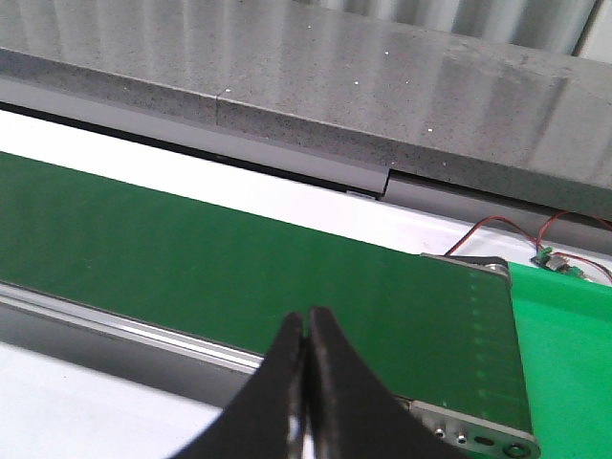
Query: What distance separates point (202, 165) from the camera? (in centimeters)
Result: Somewhere near 62.5 centimeters.
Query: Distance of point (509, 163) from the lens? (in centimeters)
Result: It's roughly 53.4 centimeters from the lens.
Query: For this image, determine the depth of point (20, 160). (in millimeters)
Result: Estimated at 466 millimeters.
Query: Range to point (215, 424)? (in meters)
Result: About 0.070 meters from the camera.
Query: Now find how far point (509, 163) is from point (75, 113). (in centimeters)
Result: Estimated: 55.8 centimeters.
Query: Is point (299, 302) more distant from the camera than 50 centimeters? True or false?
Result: False
